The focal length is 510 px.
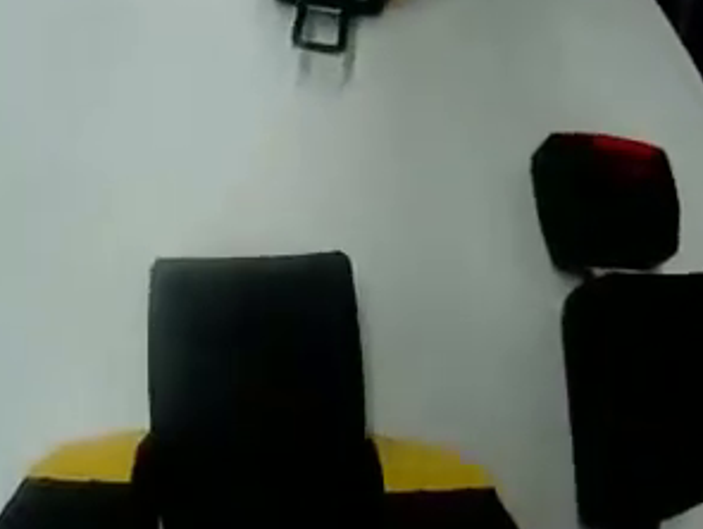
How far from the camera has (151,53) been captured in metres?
0.17

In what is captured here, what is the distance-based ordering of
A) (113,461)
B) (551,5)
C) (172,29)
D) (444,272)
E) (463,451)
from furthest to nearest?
1. (551,5)
2. (172,29)
3. (444,272)
4. (463,451)
5. (113,461)

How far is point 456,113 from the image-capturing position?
185 millimetres

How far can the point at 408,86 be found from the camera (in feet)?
0.61

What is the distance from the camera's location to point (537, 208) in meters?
0.17

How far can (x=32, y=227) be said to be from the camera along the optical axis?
0.454 ft

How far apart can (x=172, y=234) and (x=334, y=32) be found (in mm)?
109

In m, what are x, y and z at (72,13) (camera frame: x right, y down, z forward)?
(-0.121, -0.111, 0.179)

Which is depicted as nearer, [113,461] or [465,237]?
[113,461]

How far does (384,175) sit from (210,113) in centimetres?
6.5

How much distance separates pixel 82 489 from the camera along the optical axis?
77mm

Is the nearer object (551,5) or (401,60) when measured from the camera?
(401,60)

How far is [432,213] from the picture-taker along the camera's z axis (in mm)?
165

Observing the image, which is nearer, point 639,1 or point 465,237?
point 465,237

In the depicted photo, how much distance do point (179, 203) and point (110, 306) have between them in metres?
0.04

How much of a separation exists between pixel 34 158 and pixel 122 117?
0.117 feet

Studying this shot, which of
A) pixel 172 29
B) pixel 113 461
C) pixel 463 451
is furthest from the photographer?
pixel 172 29

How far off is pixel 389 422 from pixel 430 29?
161 millimetres

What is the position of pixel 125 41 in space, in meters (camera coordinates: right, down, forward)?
(-0.090, -0.090, 0.176)

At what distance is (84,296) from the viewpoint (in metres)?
0.13

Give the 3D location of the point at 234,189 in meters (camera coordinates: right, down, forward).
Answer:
(-0.037, -0.024, 0.157)

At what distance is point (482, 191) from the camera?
0.17 meters
